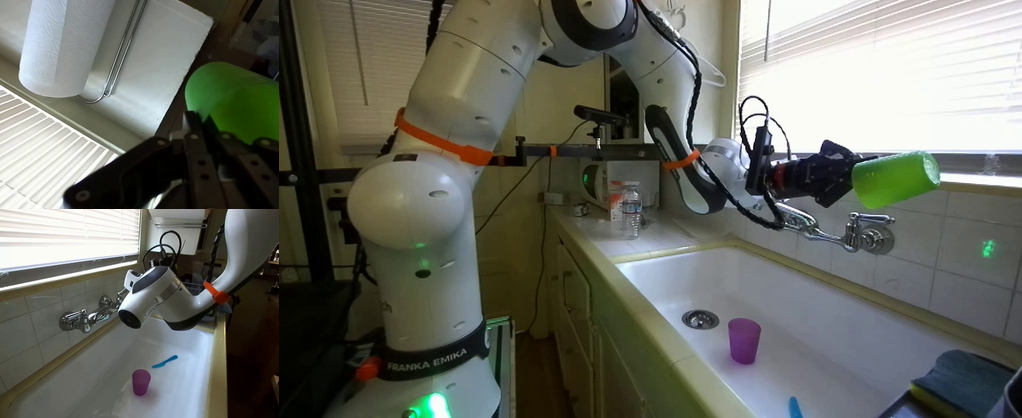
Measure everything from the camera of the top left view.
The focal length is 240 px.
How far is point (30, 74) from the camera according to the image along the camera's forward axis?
45.9cm

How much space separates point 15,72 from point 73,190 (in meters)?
0.607

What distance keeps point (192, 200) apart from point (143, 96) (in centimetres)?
48.7

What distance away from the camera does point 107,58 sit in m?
0.546

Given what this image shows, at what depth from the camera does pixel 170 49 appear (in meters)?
0.495

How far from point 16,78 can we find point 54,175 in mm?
301

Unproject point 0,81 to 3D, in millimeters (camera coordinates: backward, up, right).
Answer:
(-564, 53, -322)

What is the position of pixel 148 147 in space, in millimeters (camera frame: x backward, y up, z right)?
(-116, -21, 4)

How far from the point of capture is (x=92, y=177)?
0.096 meters

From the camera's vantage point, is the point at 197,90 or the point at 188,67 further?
the point at 188,67

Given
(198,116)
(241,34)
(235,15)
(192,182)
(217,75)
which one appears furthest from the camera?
(235,15)

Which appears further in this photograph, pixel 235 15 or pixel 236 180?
pixel 235 15

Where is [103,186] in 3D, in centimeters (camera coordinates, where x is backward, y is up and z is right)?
(-9.0, -3.1, -1.4)

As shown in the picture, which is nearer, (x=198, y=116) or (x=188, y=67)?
(x=198, y=116)

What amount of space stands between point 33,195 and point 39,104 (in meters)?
0.241

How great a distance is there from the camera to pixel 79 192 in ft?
0.288

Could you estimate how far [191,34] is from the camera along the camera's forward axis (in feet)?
1.539

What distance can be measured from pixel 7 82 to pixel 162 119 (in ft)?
1.240

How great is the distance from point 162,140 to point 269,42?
840 millimetres

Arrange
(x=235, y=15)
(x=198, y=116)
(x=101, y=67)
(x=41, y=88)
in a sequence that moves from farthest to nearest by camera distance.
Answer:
(x=235, y=15) → (x=101, y=67) → (x=41, y=88) → (x=198, y=116)

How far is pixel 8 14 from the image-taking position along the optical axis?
1.934 ft

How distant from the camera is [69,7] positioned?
1.280 ft

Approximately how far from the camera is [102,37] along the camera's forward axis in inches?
20.81
